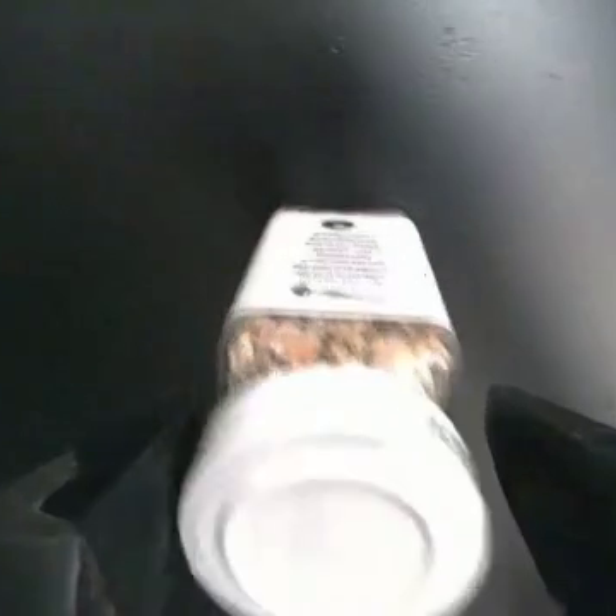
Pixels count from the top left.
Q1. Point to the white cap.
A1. (x=331, y=512)

